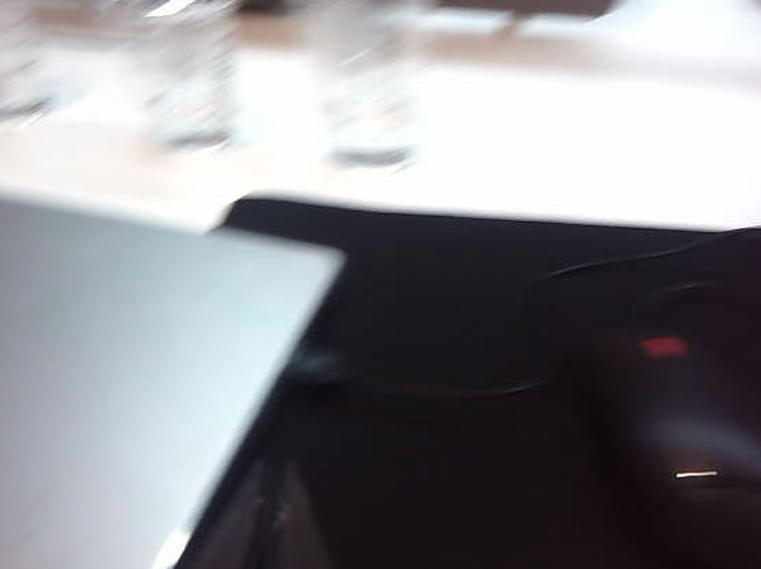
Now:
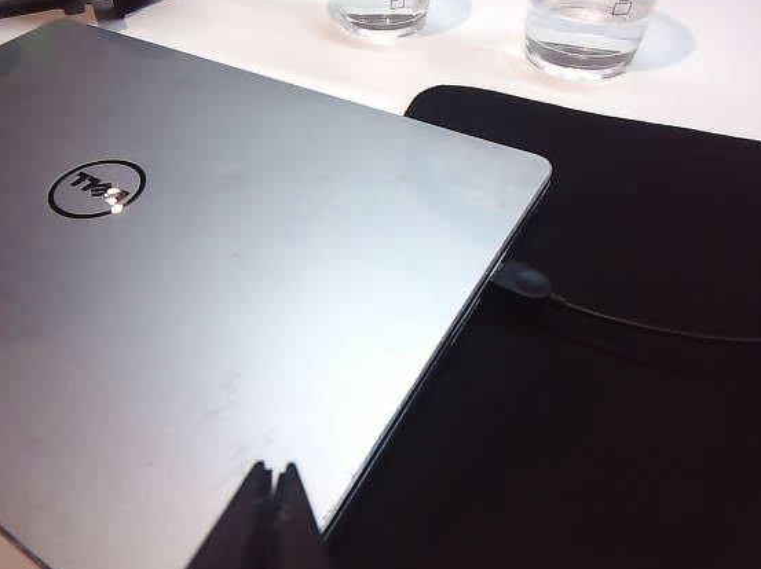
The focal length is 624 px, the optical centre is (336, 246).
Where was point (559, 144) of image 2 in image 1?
[353, 238]
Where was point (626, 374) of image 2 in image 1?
[409, 435]
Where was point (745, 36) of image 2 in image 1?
[506, 125]
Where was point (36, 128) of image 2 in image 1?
out of view
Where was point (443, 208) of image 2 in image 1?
[246, 310]
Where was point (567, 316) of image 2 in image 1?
[361, 391]
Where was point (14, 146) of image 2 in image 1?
out of view
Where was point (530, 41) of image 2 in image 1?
[328, 148]
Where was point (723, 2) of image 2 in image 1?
[489, 97]
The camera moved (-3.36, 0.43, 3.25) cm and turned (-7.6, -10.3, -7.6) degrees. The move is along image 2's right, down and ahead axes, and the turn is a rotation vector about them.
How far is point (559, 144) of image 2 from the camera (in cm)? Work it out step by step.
Same point in image 1: (353, 238)
Lens distortion: small
Corrected for the turn = (353, 238) rotated by (7.6, 10.3, 7.6) degrees = (474, 164)
Shift in x = 474 − 559 = -85 px
Pixels from centre = 474 − 336 = 138 px
Depth = (focal length × move right − pixels from centre × move ahead) ÷ shift = (624 × (-3.36) − 138 × 3.25) ÷ (-85) = (-2096.64 − 448.5) ÷ (-85) = -2545.14 ÷ (-85) = 29.9 cm
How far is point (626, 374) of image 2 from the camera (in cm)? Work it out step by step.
Same point in image 1: (409, 435)
Lens distortion: small
Corrected for the turn = (409, 435) rotated by (7.6, 10.3, 7.6) degrees = (501, 368)
Shift in x = 501 − 626 = -125 px
Pixels from centre = 501 − 336 = 165 px
Depth = (focal length × move right − pixels from centre × move ahead) ÷ shift = (624 × (-3.36) − 165 × 3.25) ÷ (-125) = (-2096.64 − 536.25) ÷ (-125) = -2632.89 ÷ (-125) = 21.1 cm
